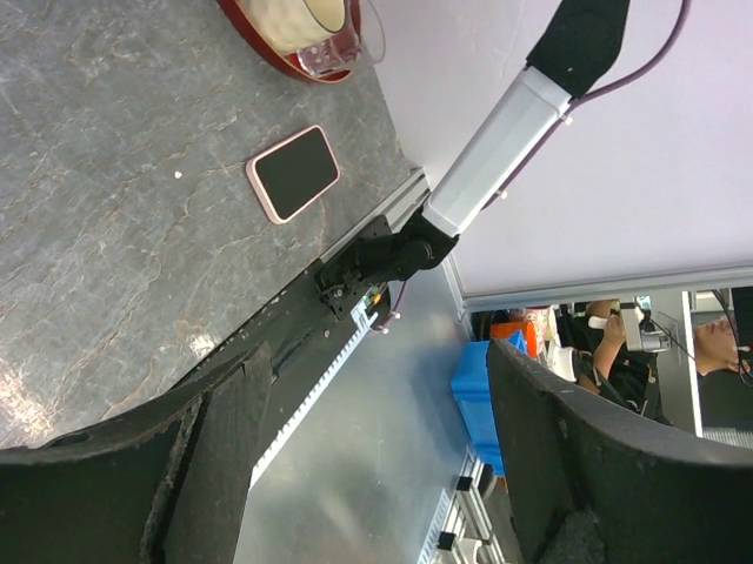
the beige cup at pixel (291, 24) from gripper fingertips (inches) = 17
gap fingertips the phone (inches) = 17
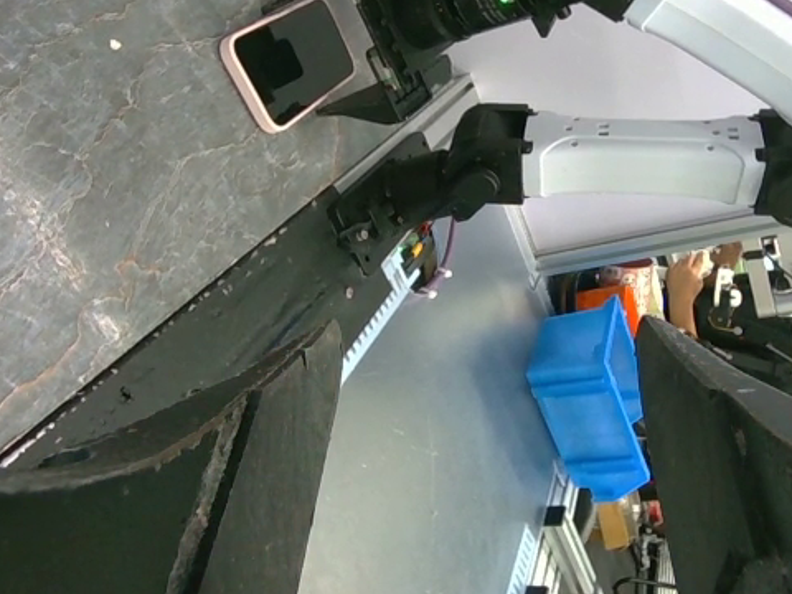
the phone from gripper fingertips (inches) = 17
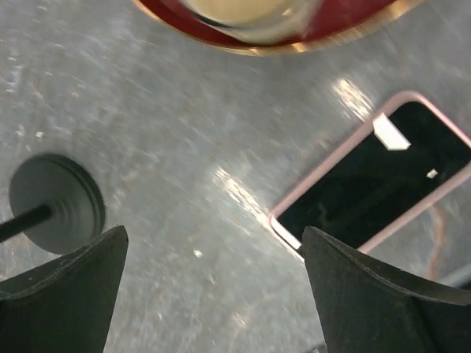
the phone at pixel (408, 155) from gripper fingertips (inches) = 7
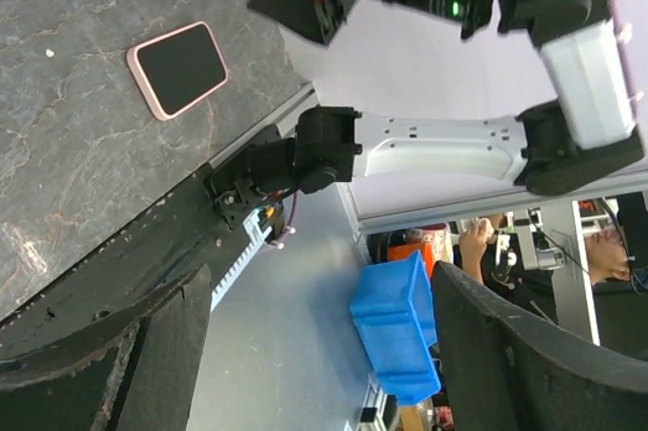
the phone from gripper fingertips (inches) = 17
